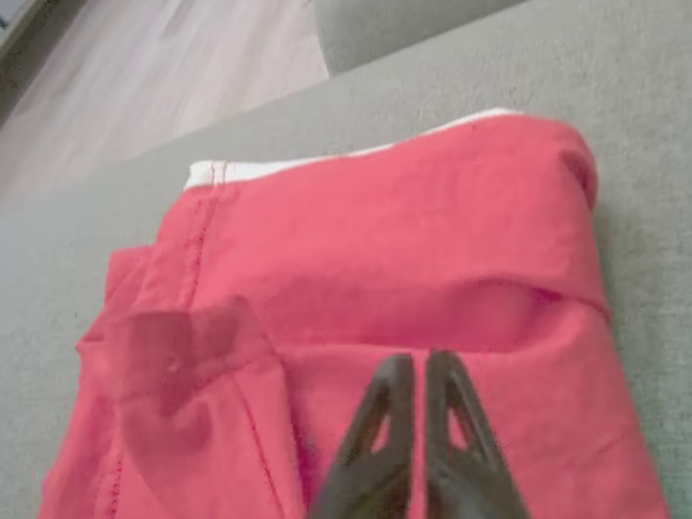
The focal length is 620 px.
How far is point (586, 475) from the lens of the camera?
0.119 metres

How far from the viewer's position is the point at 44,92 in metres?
2.218

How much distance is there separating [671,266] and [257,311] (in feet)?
0.376

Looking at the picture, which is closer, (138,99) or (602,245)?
(602,245)

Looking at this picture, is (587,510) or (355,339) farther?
(355,339)

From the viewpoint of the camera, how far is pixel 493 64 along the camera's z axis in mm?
273

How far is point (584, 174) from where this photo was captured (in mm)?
167

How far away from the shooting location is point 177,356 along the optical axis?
0.524ft

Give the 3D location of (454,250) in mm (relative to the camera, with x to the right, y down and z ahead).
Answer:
(27, -2, 154)

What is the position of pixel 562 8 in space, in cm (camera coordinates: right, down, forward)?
(9.5, -11.0, 27.5)

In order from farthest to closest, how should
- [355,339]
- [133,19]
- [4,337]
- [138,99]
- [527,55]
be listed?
[133,19]
[138,99]
[4,337]
[527,55]
[355,339]

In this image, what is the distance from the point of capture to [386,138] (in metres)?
0.277

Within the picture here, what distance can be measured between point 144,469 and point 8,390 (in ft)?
0.762

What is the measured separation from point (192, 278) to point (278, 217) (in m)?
0.034

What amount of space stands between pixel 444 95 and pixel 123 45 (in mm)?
1970

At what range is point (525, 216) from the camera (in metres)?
0.152

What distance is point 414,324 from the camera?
0.504 ft

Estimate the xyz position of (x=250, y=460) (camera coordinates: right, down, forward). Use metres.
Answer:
(-0.022, 0.045, 0.138)

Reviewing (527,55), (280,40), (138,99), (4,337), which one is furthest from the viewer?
(138,99)

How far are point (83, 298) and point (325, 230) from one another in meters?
0.219

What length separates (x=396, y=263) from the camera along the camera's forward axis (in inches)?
6.25

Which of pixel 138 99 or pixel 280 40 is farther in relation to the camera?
pixel 138 99
